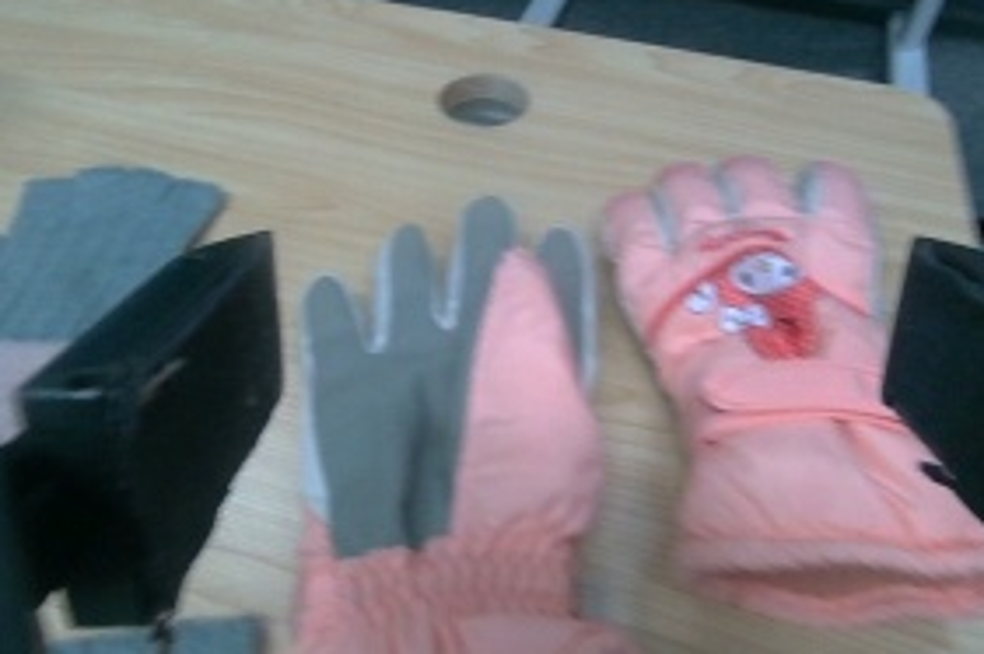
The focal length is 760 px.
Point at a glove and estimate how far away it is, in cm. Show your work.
Location: (453, 449)
Edges: (306, 430), (593, 430)
Apparent size = 593 - 306 = 287 px
Physical size ≈ 9.1 cm
Depth = focal length · physical size / apparent size = 760 · 9.1 / 287 = 24.1 cm
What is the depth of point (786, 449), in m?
0.216
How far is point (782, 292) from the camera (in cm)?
26.1
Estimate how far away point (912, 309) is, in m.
0.088
